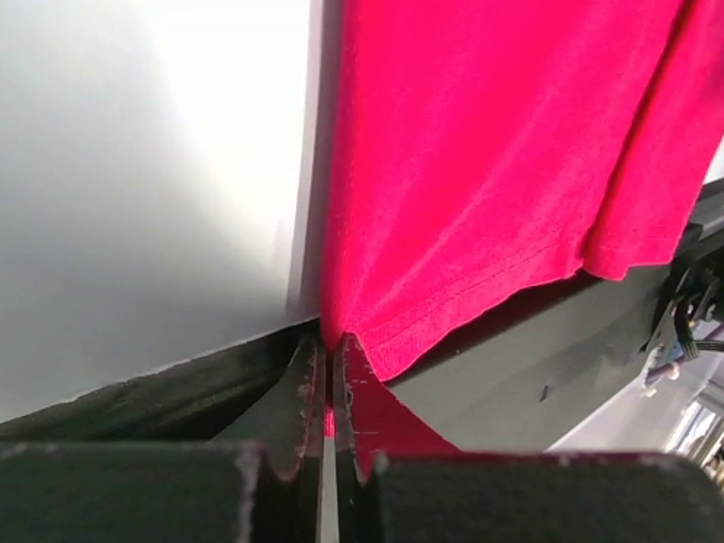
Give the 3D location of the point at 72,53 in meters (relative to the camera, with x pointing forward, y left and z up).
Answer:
(0.078, 0.041, 0.031)

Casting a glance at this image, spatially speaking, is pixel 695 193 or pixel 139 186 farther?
pixel 695 193

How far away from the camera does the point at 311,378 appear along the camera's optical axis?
10.9cm

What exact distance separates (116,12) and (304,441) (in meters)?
0.07

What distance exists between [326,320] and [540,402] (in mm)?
180

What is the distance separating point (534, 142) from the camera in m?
0.17

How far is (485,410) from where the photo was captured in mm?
238

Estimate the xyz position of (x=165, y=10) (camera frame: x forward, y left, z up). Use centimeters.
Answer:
(8.4, 3.0, 4.0)

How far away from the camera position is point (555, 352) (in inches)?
10.49

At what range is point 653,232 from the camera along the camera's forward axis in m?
0.26

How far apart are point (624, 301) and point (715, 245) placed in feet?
0.35

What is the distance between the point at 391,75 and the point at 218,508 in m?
0.10

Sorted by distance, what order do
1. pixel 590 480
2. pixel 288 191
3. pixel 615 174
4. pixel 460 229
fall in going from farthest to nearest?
pixel 615 174 > pixel 460 229 > pixel 288 191 > pixel 590 480

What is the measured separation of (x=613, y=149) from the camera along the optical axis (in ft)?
0.71

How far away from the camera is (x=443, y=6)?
11.9cm

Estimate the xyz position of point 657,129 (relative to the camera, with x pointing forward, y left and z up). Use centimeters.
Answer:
(22.4, -11.3, 5.5)

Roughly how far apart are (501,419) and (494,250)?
0.339 feet

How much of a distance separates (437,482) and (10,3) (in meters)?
0.08

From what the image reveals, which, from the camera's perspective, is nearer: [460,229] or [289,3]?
[289,3]

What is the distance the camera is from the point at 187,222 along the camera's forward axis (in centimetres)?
10.5

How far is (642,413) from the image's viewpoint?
505mm

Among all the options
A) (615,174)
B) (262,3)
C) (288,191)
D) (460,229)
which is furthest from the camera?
(615,174)

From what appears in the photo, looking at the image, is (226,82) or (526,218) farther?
(526,218)
